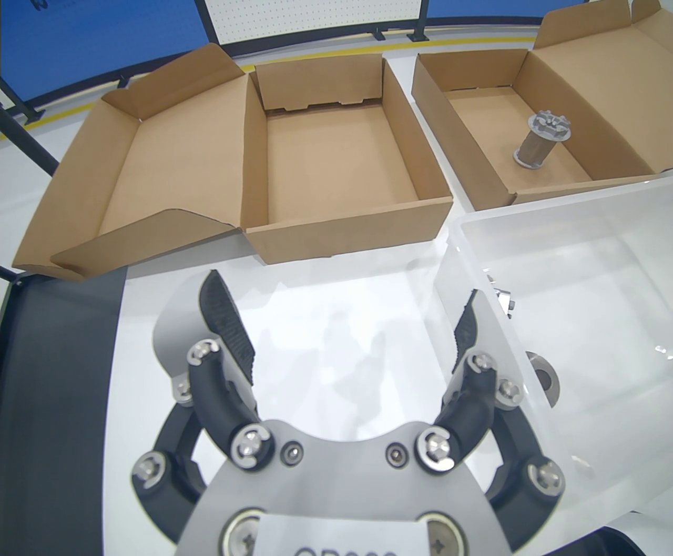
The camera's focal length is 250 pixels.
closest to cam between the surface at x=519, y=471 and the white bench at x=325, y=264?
The surface at x=519, y=471.

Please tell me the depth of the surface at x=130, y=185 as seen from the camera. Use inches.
Around 12.9in.

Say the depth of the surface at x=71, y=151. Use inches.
Around 11.9in.

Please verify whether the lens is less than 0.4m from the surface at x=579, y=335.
Yes.

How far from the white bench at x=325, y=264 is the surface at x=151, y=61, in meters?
Around 0.957m.

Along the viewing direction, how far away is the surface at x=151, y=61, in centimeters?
Around 72.0cm.

